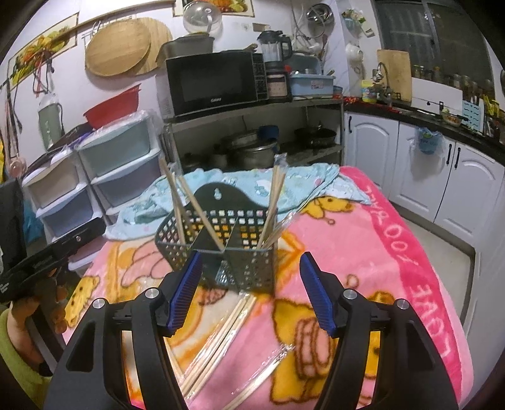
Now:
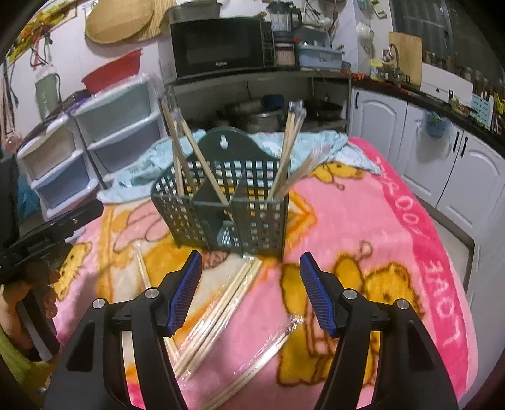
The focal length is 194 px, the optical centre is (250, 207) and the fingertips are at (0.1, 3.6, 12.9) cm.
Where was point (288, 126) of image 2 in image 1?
[274, 178]
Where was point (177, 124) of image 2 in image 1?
[175, 175]
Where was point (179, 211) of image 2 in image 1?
[180, 255]
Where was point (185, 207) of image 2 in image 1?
[186, 252]
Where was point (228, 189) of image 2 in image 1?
[224, 234]
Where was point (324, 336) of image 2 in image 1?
[312, 361]
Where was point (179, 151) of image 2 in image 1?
[178, 200]
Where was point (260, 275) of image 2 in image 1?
[254, 309]
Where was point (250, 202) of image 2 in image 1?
[242, 250]
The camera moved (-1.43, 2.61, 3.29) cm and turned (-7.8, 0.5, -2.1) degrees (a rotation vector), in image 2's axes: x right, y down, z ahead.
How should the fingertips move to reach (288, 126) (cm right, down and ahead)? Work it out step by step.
Match in image 1: (274, 178)
Lens distortion: too large to triangulate
Depth by eye ≈ 22.7 cm
Right of the camera ≈ 4.7 cm
Down from the camera ≈ -10.1 cm
Offset = (right, down, depth) − fingertips = (4.7, -10.1, 22.7) − (0.1, 3.6, 12.9) = (4.6, -13.7, 9.8) cm
Between the fingers? no
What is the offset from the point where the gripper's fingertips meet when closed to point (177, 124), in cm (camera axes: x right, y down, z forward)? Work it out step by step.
Match in image 1: (175, 175)
Lens distortion: too large to triangulate
Depth by eye ≈ 24.2 cm
Right of the camera ≈ -10.4 cm
Down from the camera ≈ -11.6 cm
Offset = (right, down, depth) − fingertips = (-10.4, -11.6, 24.2) − (0.1, 3.6, 12.9) = (-10.5, -15.2, 11.3) cm
Between the fingers? no
